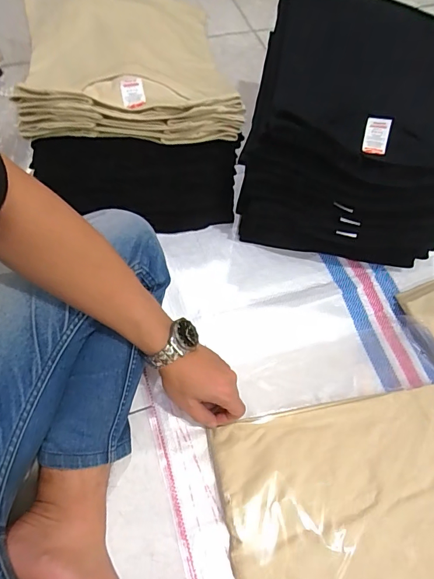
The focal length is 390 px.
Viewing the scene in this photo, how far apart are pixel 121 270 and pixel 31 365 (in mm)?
134

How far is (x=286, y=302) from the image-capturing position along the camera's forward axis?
61.1cm

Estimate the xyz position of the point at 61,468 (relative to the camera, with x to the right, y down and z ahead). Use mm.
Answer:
(-175, 202, 407)

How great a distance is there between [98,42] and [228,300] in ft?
1.371

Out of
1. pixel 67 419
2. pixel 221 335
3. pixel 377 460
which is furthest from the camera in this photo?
pixel 221 335

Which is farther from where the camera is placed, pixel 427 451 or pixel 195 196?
pixel 195 196

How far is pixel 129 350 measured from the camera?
0.445 meters

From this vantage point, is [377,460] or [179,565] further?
[377,460]

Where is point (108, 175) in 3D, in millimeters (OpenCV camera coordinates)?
(-154, -153, 593)

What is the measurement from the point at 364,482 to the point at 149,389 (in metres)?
0.311

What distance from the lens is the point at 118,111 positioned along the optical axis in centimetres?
54.1

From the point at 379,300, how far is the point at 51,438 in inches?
20.15

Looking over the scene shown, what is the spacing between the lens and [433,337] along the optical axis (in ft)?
1.797

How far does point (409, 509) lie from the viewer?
17.14 inches

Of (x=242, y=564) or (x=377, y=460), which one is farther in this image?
(x=377, y=460)

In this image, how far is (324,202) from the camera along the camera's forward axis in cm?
56.5

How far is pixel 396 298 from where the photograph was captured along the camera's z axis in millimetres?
610

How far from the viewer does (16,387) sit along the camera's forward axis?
1.252ft

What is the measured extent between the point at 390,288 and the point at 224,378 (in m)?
0.346

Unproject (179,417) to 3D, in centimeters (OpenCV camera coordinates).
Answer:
(-5.1, 17.7, 50.7)

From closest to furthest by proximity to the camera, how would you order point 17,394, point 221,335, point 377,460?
point 17,394
point 377,460
point 221,335

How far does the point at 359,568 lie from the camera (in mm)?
401

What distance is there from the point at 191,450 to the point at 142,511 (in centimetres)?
9.5
